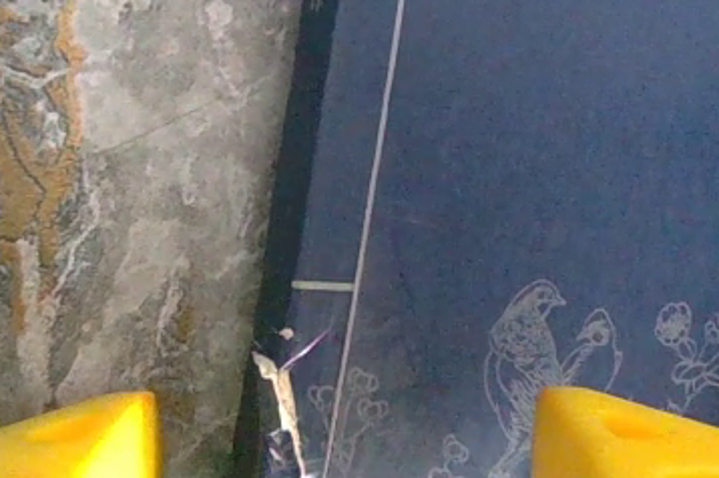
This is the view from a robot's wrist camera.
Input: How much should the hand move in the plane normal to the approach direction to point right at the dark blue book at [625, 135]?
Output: Right: 0.041 m / up: 0.022 m.
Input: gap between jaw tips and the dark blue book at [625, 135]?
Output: Around 0.059 m.
